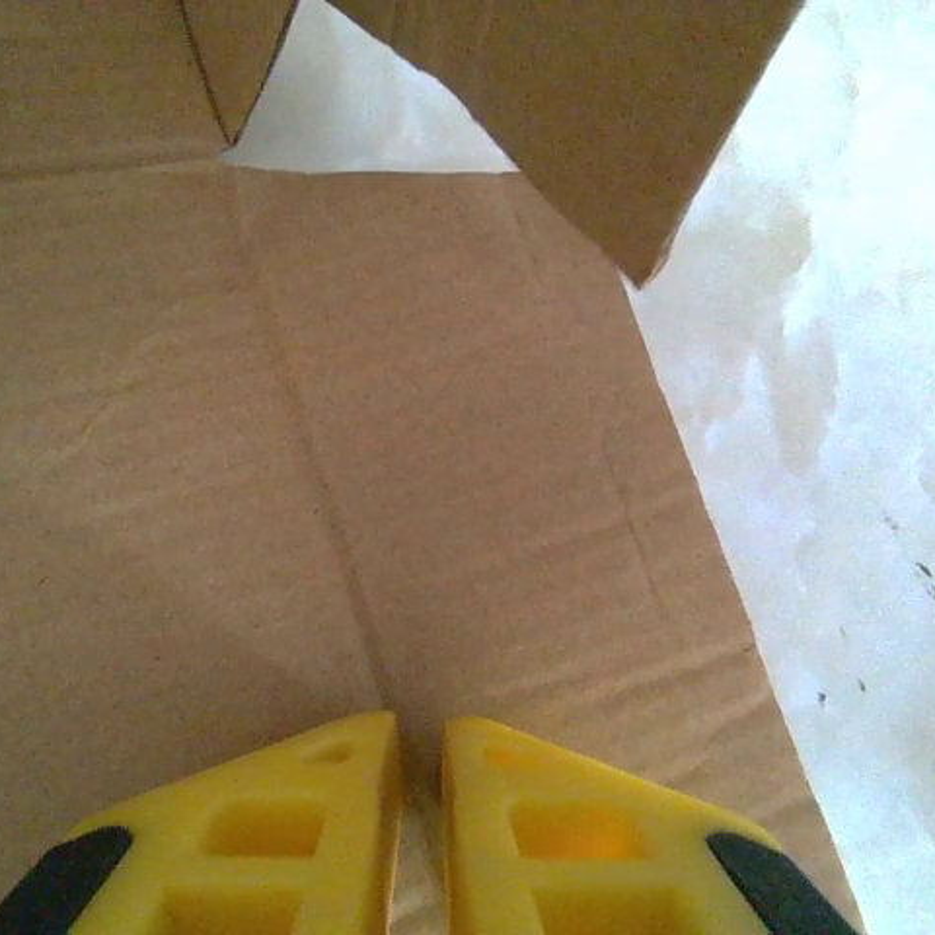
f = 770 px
the brown cardboard box at <205, 458> observed depth	10 cm.
the brown cardboard box at <205, 458> vertical misalignment, end effector frame	3 cm up.
the brown cardboard box at <205, 458> left/right from fingers	3 cm left.
